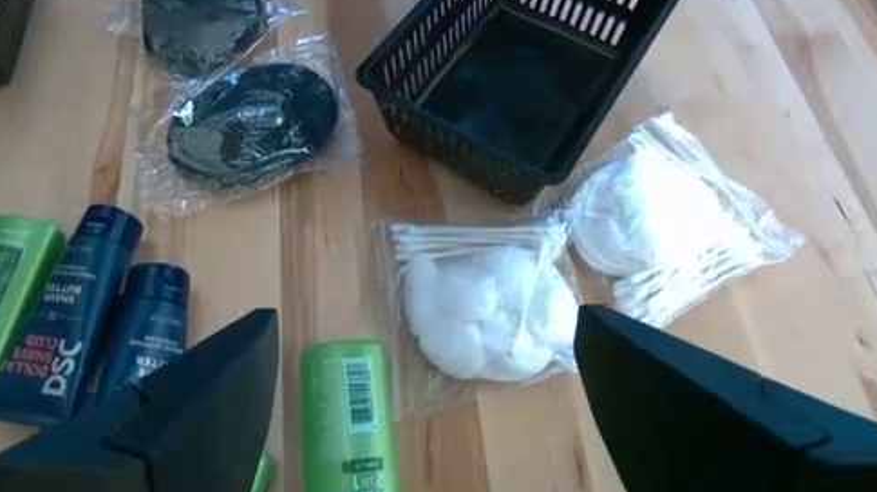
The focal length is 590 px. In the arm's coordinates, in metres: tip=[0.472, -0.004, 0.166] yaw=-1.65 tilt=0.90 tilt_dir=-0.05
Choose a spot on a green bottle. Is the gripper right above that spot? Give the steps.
Green bottle: pixel (348, 424)
Where the gripper would land: (422, 467)
Offset right in the image: about -0.030 m
Offset up in the image: about 0.013 m
Image right, in the arm's axes = (cos(yaw), sin(yaw)) = (cos(-1.65), sin(-1.65)) = (-0.079, -0.997)
Image up, in the arm's axes = (-sin(yaw), cos(yaw)) = (0.997, -0.079)
Move = offset right * image right + offset up * image up = -0.030 * (-0.079, -0.997) + 0.013 * (0.997, -0.079) = (0.015, 0.029) m
Target = tip + move = (0.472, -0.004) + (0.015, 0.029) = (0.487, 0.025) m
Length of the move = sqrt(0.015^2 + 0.029^2) = 0.033 m
Lined up (within 0.02 m)? 0.033 >= 0.02, so no
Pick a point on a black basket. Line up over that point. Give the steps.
Black basket: pixel (498, 73)
Where the gripper would land: (422, 467)
Offset right in the image: about 0.052 m
Offset up in the image: about 0.219 m
Image right, in the arm's axes = (cos(yaw), sin(yaw)) = (cos(-1.65), sin(-1.65)) = (-0.079, -0.997)
Image up, in the arm's axes = (-sin(yaw), cos(yaw)) = (0.997, -0.079)
Move = offset right * image right + offset up * image up = 0.052 * (-0.079, -0.997) + 0.219 * (0.997, -0.079) = (0.214, -0.069) m
Target = tip + move = (0.472, -0.004) + (0.214, -0.069) = (0.686, -0.073) m
Length of the move = sqrt(0.214^2 + (-0.069)^2) = 0.225 m
Lined up already (within 0.02 m)? 0.225 >= 0.02, so no
